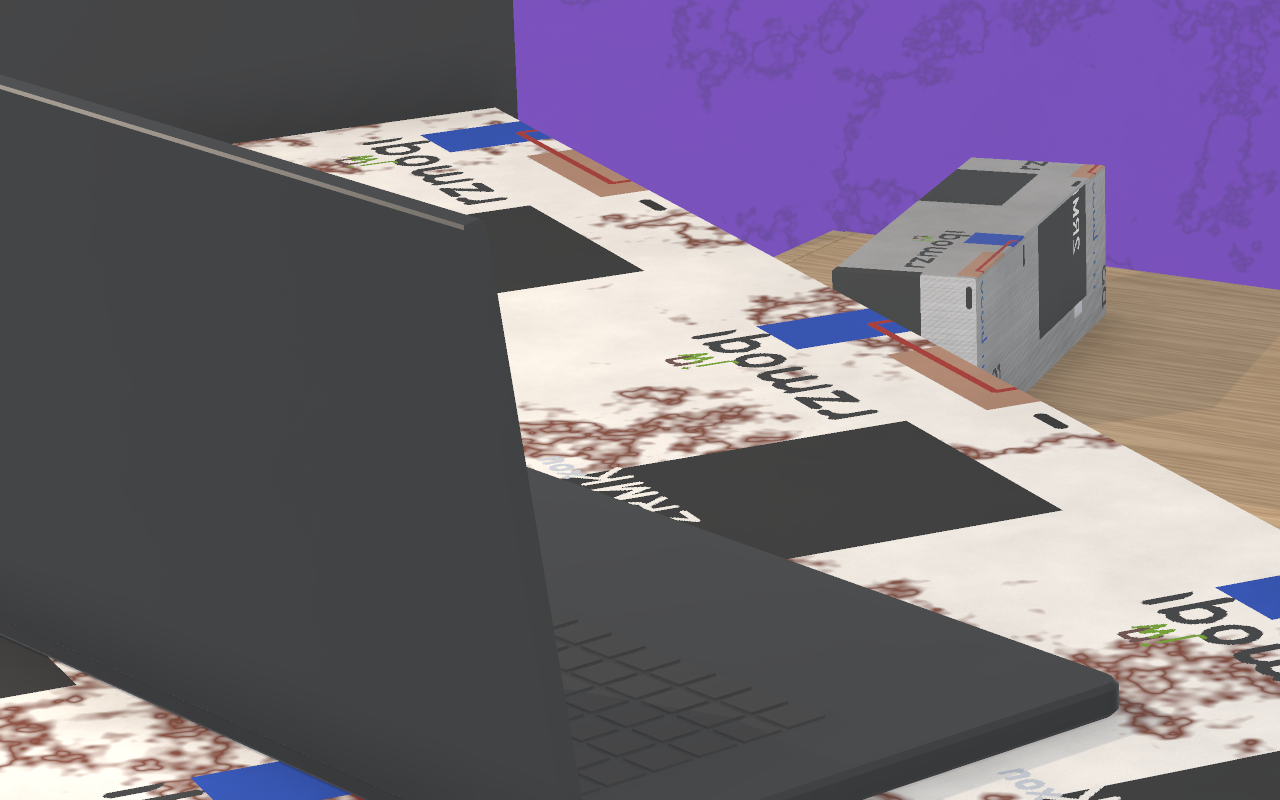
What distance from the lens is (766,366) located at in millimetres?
2163

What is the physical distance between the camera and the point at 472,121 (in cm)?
258.6

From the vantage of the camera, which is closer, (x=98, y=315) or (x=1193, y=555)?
(x=98, y=315)

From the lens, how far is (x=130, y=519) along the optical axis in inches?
69.43

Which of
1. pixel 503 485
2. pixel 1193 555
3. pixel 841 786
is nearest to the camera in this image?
pixel 503 485

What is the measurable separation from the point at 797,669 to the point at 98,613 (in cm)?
24.3

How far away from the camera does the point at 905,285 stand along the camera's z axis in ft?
7.914

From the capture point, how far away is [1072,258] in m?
2.547

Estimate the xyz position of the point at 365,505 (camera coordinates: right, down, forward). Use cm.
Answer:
(-8.6, 3.3, 163.7)

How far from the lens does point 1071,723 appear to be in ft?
5.716

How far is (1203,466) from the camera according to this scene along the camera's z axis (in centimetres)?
237.3

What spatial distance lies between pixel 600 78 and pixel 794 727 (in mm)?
2344

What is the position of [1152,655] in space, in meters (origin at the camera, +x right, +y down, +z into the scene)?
(0.178, 0.089, 1.812)

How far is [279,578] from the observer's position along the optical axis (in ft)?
5.567

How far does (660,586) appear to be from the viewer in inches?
73.39

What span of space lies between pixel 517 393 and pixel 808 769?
0.481m

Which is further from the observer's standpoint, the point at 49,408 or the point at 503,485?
the point at 49,408

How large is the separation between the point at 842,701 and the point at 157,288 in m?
0.268

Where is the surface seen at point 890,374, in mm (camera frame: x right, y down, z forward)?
(103, -10, 2146)

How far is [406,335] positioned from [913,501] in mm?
443

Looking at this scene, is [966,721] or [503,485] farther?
[966,721]

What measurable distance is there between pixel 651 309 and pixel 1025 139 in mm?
1902

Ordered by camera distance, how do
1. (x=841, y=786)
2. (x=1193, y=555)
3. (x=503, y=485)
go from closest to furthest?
(x=503, y=485), (x=841, y=786), (x=1193, y=555)
